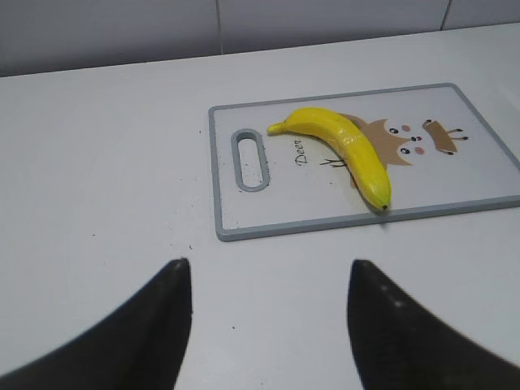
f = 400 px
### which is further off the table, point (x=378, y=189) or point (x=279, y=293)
Point (x=378, y=189)

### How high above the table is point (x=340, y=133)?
Approx. 0.035 m

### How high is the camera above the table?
Approx. 0.346 m

